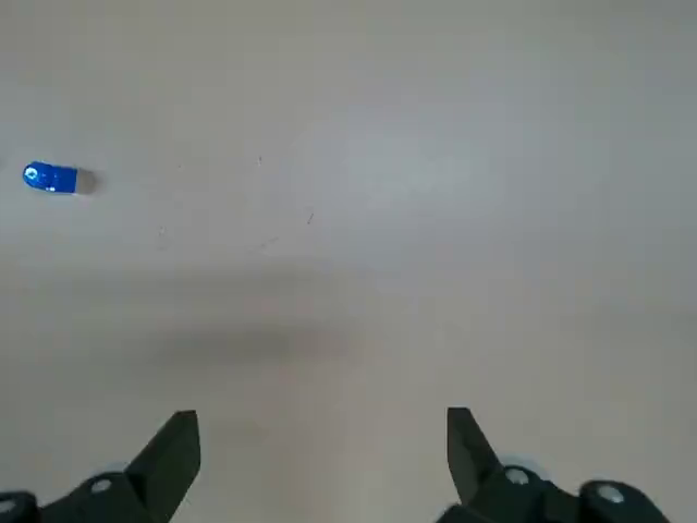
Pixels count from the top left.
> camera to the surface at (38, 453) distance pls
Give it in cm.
57.7 centimetres
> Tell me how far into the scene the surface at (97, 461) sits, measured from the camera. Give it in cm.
58.0 centimetres
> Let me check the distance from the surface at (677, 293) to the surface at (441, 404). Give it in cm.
36.5 centimetres
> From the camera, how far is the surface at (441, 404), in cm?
59.3 centimetres
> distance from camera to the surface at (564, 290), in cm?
58.1 centimetres
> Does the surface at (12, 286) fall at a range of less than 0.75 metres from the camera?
yep
